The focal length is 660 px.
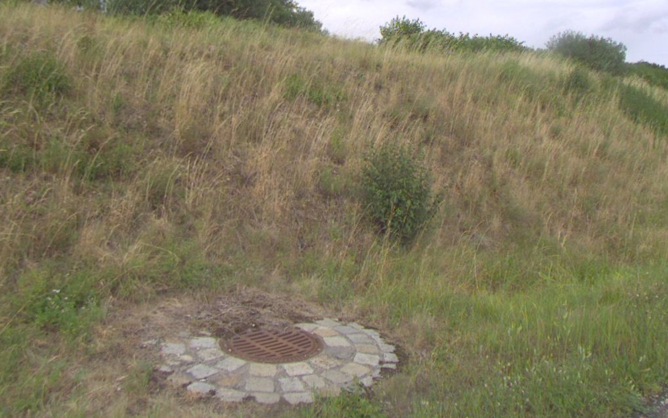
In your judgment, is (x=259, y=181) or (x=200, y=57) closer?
(x=259, y=181)

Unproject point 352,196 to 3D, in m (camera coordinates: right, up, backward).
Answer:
(0.24, 0.17, -8.68)

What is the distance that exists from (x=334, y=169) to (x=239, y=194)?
229 centimetres

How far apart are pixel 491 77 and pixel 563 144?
10.2ft

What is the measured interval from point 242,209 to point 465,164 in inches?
198

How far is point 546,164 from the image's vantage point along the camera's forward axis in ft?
42.7

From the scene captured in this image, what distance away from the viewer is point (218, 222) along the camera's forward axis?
6.57 m

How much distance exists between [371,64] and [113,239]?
26.3 feet

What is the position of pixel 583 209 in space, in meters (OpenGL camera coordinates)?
(4.43, 0.01, -12.00)

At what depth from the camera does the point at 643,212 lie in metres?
13.4

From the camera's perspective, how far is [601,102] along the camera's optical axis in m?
21.5

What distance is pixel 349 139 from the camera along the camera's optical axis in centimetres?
979

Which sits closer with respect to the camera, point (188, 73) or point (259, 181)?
point (259, 181)

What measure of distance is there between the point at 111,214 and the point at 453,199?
18.0 feet

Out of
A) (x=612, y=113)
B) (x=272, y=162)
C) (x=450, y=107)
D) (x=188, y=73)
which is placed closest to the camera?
(x=272, y=162)

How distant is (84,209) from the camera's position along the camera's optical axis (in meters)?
6.11

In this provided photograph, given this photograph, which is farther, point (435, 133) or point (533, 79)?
point (533, 79)

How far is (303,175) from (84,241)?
11.2 feet

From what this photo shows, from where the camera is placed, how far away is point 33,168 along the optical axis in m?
6.30

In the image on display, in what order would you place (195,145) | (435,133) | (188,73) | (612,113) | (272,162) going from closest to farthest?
(195,145), (272,162), (188,73), (435,133), (612,113)

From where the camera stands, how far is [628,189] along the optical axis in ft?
47.1

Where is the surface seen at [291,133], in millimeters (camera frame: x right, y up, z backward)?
(-595, 1019, -9172)

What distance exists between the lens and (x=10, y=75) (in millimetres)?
7139
